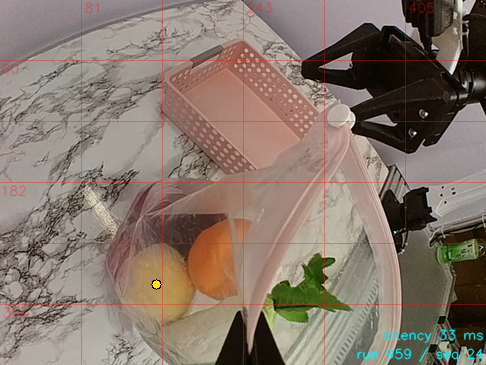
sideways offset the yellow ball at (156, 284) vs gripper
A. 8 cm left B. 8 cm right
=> A
